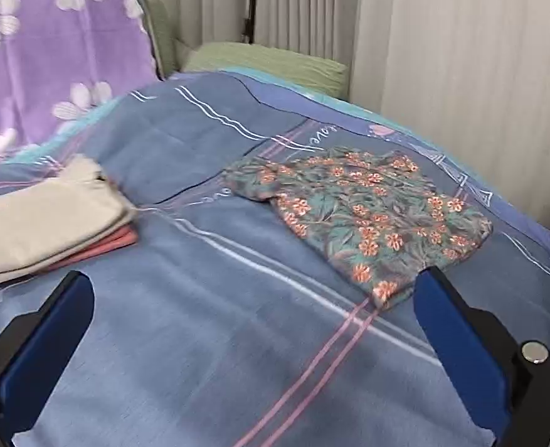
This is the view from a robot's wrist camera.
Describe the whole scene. A bed is covered with a blue bedspread that has white and pink stripes. A floral cloth lies spread out on it, with folded beige and reddish cloth to the left and the gripper's two blue-padded fingers at the lower edges. Behind are a green pillow, purple fabric with pale flowers, and light curtains.
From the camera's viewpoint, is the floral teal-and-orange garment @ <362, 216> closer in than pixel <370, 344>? no
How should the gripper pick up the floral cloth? Pinch a raised fold and lift gently.
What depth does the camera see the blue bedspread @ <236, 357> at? 12.1 inches
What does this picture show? It shows a gripper over a bed with a blue striped cover, where a floral cloth lies near some folded fabric.
